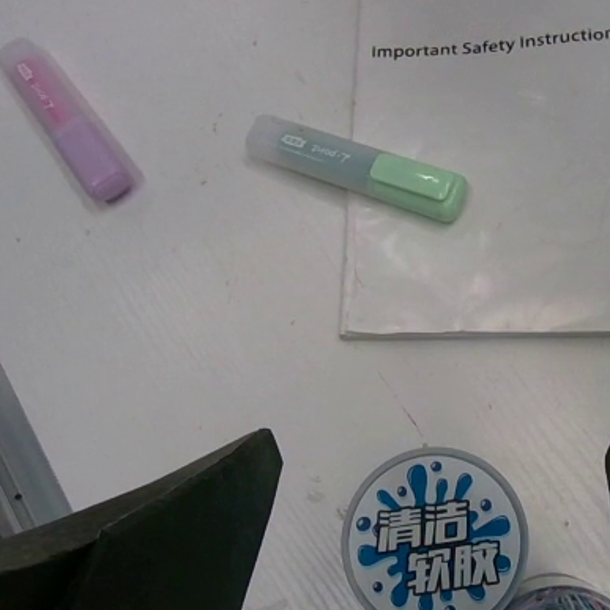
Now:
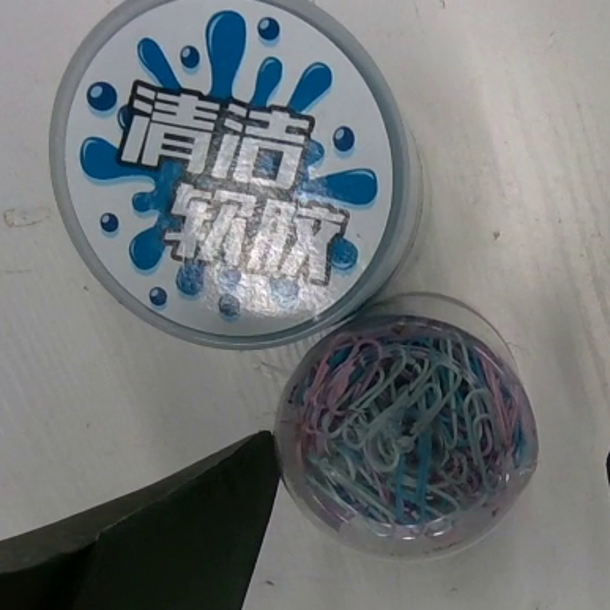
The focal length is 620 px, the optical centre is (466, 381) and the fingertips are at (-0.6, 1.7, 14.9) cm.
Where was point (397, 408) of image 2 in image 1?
out of view
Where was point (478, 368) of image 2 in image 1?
[590, 608]
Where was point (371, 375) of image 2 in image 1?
out of view
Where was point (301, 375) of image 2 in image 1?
out of view
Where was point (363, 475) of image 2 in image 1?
out of view
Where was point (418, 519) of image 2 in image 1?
out of view
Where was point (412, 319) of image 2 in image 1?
[541, 590]
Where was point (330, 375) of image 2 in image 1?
out of view
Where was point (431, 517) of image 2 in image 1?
out of view
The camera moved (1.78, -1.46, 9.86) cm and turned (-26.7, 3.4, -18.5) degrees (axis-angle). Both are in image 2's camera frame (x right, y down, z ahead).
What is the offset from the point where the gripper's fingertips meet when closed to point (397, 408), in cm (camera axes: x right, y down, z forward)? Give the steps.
In image 1: out of view, so can't triangulate
Estimated depth ≈ 14.0 cm
Right of the camera = (x − centre x) × depth / focal length = (397 − 466) × 14.0 / 620 = -1.6 cm
Down from the camera = (y − centre y) × depth / focal length = (408 − 381) × 14.0 / 620 = 0.6 cm
Offset = (right, down, depth) − fingertips = (-1.6, 0.6, 14.0) − (-0.6, 1.7, 14.9) = (-1.0, -1.1, -0.9) cm
Is that point where the fingertips would close? maybe
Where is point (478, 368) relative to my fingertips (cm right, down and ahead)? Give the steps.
In image 1: (590, 608)
Lens distortion: small
Without the rotation = (590, 608) rotated by (26.7, -3.4, 18.5) degrees = (518, 333)
Disparity in x = 518 − 478 = 40 px
Pixels from centre = 518 − 466 = 52 px
Depth = (focal length × move right − pixels from centre × move ahead) / disparity = (620 × 1.78 − 52 × 9.86) / 40 = (1103.6 − 512.72) / 40 = 590.88 / 40 = 14.8 cm
Right of the camera = (x − centre x) × depth / focal length = (478 − 466) × 14.8 / 620 = 0.3 cm
Down from the camera = (y − centre y) × depth / focal length = (368 − 381) × 14.8 / 620 = -0.3 cm
Offset = (right, down, depth) − fingertips = (0.3, -0.3, 14.8) − (-0.6, 1.7, 14.9) = (0.9, -2.0, -0.1) cm
Is that point where the fingertips would close? maybe
